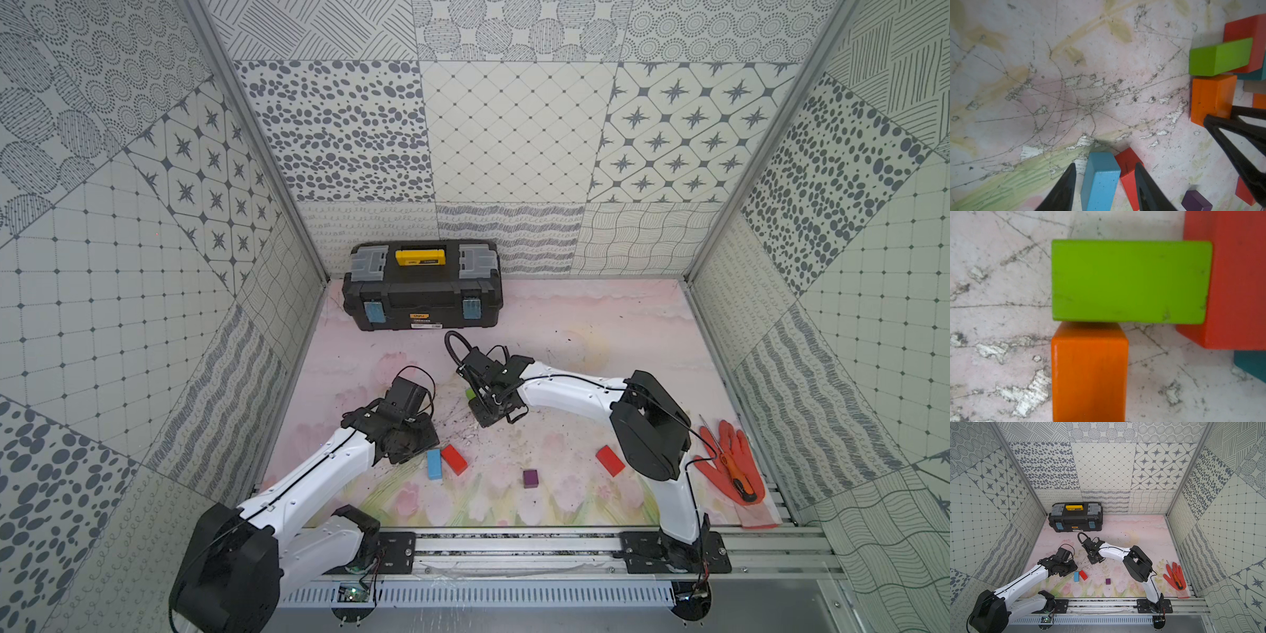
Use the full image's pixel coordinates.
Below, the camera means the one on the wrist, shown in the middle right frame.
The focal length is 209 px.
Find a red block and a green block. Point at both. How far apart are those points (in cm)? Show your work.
Red block: pixel (1246, 259), depth: about 7.7 cm
Green block: pixel (1129, 281), depth: about 8.0 cm
Gap across the image: about 4.3 cm
Depth gap = 8.0 - 7.7 = 0.3 cm
Distance = sqrt(gap across the image^2 + depth gap^2) = sqrt(4.3^2 + 0.3^2) = 4.3 cm
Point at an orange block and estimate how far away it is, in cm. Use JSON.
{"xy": [1090, 381], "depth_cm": 8.2}
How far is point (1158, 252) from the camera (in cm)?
7.8
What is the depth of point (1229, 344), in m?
0.082
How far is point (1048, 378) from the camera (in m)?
0.119
